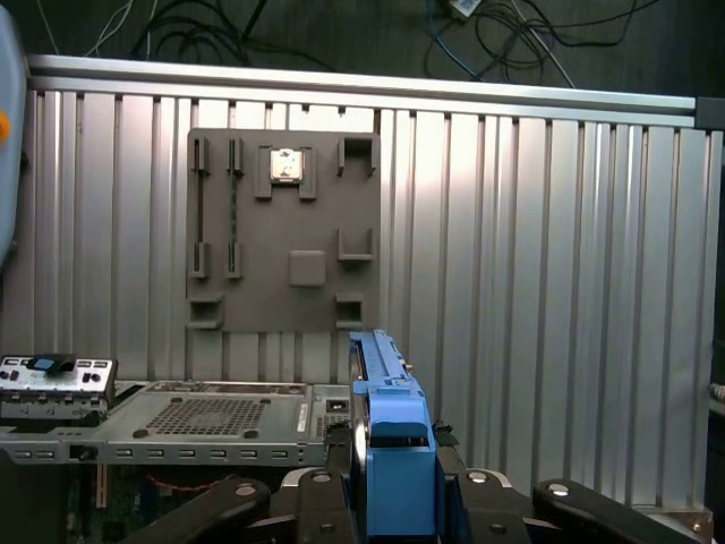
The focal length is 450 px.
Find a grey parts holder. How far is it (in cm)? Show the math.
Position in the image: (283, 212)
Edges: (283, 132), (283, 331)
Apparent size = 331 − 132 = 199 px
Physical size ≈ 21.6 cm
Distance = focal length × physical size ÷ apparent size = 450 × 21.6 ÷ 199 = 48.8 cm
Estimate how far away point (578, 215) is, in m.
0.522
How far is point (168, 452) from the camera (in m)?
0.318
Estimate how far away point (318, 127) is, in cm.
49.5
